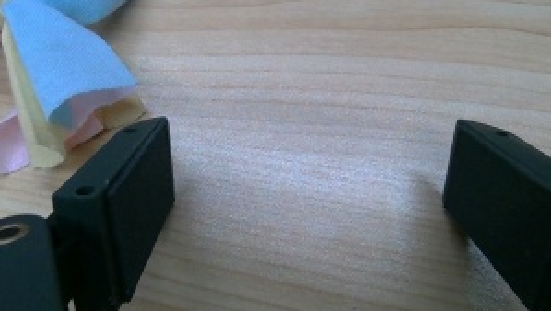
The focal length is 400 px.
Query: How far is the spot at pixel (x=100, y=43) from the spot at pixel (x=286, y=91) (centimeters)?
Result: My estimate is 5.1 centimeters.
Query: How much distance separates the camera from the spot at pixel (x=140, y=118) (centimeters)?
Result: Roughly 11.4 centimeters from the viewpoint.
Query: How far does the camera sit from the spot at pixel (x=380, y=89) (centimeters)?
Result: About 11.7 centimeters.
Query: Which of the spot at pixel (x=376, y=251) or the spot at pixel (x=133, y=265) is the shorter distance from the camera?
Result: the spot at pixel (x=133, y=265)
